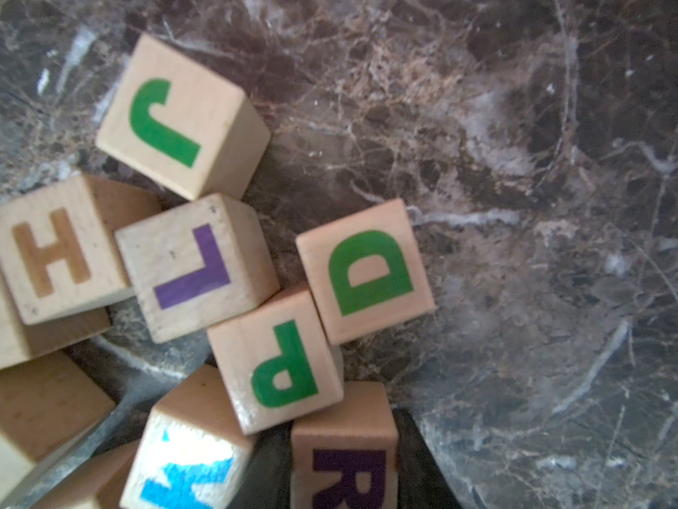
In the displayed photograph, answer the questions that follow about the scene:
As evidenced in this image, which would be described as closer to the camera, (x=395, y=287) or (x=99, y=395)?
(x=395, y=287)

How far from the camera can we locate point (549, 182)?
0.338 feet

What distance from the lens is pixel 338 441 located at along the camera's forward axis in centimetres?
7.8

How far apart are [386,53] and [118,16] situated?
0.310 ft

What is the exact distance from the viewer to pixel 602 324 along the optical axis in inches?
4.13

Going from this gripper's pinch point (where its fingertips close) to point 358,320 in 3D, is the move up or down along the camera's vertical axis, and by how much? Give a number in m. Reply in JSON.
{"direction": "up", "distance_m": 0.036}

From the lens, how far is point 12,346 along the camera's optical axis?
76mm

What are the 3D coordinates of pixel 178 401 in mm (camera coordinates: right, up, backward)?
(-46, -39, -81)

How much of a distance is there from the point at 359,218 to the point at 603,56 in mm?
108

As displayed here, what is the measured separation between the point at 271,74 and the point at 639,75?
13.0cm

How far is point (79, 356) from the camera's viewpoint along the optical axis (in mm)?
106

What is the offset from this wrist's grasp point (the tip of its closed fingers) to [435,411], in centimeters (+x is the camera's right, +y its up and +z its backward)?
(3.5, -0.3, -1.2)

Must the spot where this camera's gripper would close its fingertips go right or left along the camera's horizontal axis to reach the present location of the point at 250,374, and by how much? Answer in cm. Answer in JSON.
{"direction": "left", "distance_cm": 2.5}

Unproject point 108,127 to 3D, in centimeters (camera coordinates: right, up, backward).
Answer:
(-5.9, 3.0, -7.4)

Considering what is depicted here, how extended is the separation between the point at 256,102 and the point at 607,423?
0.172m

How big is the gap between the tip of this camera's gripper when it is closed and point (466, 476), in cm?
5.6

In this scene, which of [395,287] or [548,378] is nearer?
[395,287]

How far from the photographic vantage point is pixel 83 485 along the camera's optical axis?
0.278 feet

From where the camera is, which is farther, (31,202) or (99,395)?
(99,395)

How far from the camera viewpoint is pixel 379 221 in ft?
0.244

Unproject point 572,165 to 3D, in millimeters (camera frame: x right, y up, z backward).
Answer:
(84, 30, -103)

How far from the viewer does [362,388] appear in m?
0.101

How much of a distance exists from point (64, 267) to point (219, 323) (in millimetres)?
43

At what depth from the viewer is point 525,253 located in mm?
104

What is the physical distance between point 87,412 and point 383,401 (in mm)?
100
